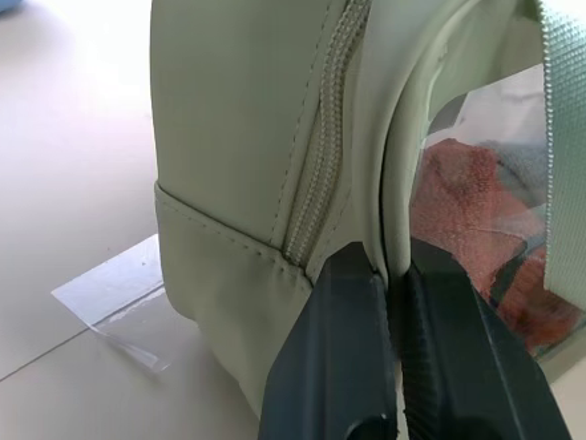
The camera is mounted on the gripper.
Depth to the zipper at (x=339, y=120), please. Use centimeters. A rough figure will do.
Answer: 10
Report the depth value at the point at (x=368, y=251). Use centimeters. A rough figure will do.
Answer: 9
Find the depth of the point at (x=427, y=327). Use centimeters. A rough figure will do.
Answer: 7
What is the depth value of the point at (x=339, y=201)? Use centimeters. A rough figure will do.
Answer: 11
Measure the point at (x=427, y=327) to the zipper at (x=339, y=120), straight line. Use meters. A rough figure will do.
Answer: 0.05
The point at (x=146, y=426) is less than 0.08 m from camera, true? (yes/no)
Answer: No.
